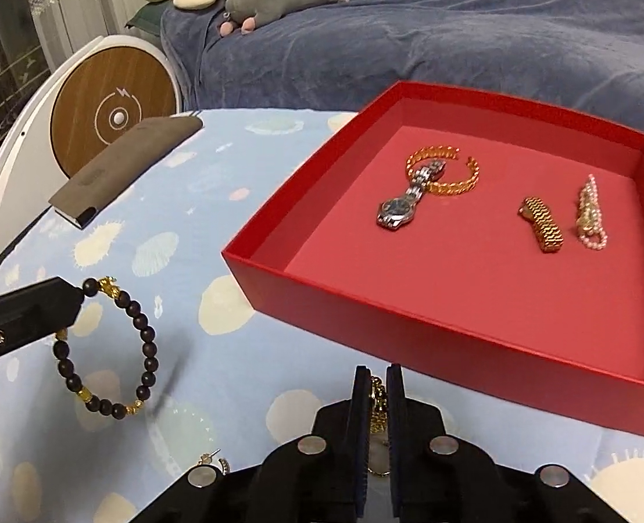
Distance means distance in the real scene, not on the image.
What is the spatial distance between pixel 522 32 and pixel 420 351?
0.781 metres

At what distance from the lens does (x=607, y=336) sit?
0.147 m

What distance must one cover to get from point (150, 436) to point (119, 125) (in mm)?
1035

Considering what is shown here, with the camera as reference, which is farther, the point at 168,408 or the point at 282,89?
the point at 282,89

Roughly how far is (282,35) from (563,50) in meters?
0.690

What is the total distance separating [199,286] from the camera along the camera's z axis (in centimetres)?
23.7

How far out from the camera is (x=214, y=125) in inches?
17.03

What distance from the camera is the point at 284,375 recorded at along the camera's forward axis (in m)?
0.180

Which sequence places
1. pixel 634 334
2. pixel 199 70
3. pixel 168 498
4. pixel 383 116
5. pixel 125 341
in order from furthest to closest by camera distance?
pixel 199 70
pixel 383 116
pixel 125 341
pixel 634 334
pixel 168 498

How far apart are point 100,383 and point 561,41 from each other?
89.6 centimetres

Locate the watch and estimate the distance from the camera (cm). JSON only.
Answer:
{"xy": [401, 207], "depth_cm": 23.6}

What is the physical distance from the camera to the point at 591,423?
0.394 feet

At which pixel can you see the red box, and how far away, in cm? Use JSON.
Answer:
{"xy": [469, 364], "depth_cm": 13.5}

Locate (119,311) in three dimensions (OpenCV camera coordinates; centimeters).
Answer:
(-15.6, 3.5, 24.0)

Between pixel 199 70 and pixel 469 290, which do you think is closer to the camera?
pixel 469 290

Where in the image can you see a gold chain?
(377, 410)

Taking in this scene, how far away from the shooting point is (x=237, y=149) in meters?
0.365

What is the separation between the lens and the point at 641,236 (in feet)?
0.596

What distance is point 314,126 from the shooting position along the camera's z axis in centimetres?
36.5

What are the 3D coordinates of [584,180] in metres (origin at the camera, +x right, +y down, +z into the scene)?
(0.213, -0.072, 0.232)
